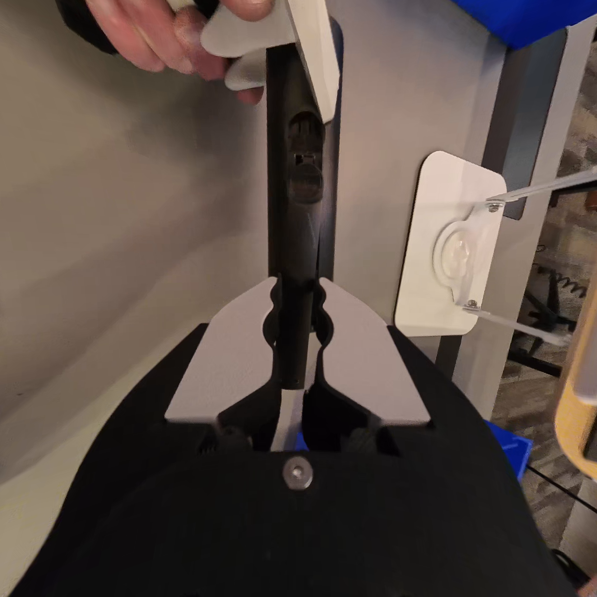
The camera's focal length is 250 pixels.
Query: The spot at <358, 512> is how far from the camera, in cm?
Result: Approx. 4.4 centimetres
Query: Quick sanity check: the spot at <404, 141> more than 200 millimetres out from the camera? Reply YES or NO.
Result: YES
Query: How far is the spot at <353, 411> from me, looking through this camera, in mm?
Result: Approx. 66 millimetres
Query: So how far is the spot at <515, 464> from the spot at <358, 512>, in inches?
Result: Approx. 16.7 inches
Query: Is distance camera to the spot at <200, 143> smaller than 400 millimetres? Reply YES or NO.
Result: YES
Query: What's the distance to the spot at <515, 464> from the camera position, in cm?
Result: Approx. 32.3 centimetres
